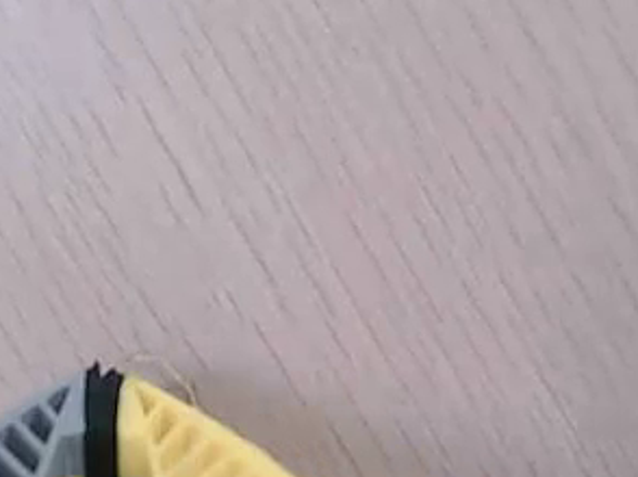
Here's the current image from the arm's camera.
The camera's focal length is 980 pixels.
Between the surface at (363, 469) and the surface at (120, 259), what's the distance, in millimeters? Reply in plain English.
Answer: Around 44 mm.
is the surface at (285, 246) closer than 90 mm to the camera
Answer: No
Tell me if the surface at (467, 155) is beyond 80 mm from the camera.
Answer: Yes
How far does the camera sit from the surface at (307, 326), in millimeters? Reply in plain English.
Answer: That's 135 mm.
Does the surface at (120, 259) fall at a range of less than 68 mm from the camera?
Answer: No
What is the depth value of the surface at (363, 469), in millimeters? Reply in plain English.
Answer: Looks like 137 mm.
